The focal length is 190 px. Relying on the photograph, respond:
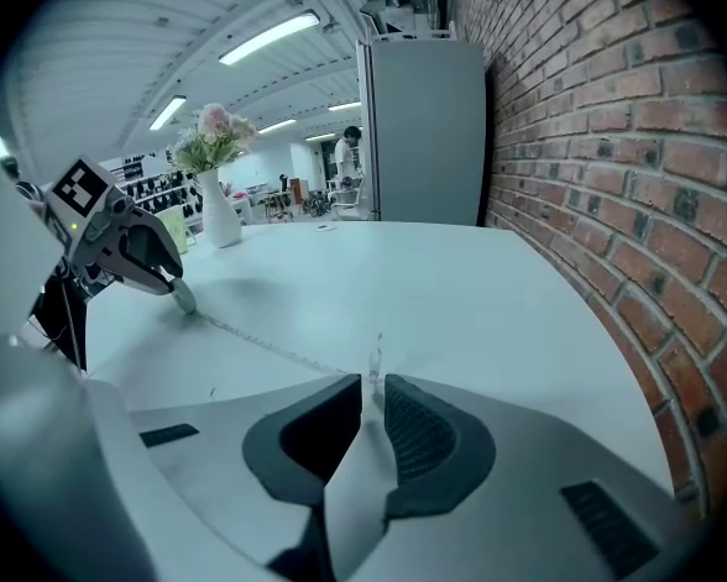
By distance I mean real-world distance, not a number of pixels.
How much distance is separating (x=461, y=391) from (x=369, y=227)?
39.7 centimetres

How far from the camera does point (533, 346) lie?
0.124 meters

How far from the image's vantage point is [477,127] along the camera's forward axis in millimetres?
556

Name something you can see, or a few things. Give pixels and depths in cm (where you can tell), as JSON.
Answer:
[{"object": "tape", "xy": [270, 344], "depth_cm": 16.0}, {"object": "case", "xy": [184, 299]}]

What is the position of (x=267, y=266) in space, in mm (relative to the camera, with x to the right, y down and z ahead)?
(-165, -42, 304)

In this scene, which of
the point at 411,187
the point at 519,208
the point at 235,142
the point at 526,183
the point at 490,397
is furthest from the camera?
the point at 411,187

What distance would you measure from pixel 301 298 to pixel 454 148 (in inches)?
34.65

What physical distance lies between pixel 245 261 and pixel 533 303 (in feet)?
1.512

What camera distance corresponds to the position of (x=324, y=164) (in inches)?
152.11

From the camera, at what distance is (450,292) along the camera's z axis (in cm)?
20.1

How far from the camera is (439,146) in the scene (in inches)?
25.59

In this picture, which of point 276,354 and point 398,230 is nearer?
point 276,354

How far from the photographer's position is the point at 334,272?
0.860 feet

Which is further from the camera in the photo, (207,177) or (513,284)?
(207,177)

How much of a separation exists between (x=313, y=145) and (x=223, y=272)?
15.664ft

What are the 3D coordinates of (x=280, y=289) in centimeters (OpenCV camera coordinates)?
(-11.0, -0.1, 23.7)

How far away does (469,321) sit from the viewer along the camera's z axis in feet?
0.526

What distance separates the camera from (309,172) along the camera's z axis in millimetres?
3954
